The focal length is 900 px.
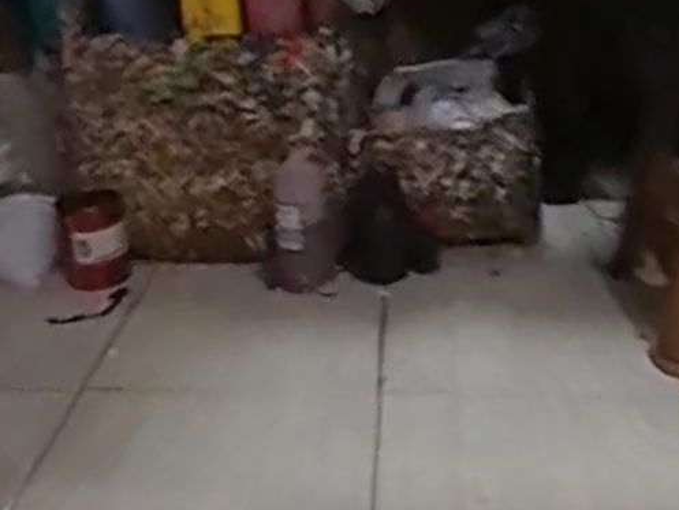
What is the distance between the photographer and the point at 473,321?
1309mm

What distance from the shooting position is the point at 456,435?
106.7 centimetres

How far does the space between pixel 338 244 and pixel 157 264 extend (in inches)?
12.77

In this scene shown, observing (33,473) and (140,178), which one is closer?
(33,473)

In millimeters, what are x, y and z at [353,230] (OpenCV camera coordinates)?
(23, -41, 1486)

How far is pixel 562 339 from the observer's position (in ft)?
4.169

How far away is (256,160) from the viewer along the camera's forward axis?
150.0 cm

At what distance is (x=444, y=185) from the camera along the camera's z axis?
4.879 ft

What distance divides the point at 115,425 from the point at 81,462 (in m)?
0.062

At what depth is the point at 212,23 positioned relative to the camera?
1.469m

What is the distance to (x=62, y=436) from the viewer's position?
1.165 m

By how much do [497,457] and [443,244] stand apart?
56.8 centimetres

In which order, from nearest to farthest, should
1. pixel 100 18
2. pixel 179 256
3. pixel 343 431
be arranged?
pixel 343 431
pixel 100 18
pixel 179 256

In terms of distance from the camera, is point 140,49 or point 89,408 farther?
point 140,49

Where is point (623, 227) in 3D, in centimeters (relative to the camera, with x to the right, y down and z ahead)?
(51.9, -5.0, 163.5)

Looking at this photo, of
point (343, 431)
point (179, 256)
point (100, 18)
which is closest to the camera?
point (343, 431)

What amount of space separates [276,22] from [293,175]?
24.4 centimetres

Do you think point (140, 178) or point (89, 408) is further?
point (140, 178)

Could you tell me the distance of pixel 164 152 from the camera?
1527 millimetres

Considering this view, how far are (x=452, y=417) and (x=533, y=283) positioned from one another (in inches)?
15.76

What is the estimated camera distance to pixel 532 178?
4.950ft

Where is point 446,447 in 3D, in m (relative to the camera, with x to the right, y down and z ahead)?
(0.124, 0.224, 1.049)

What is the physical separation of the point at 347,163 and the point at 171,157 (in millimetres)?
300
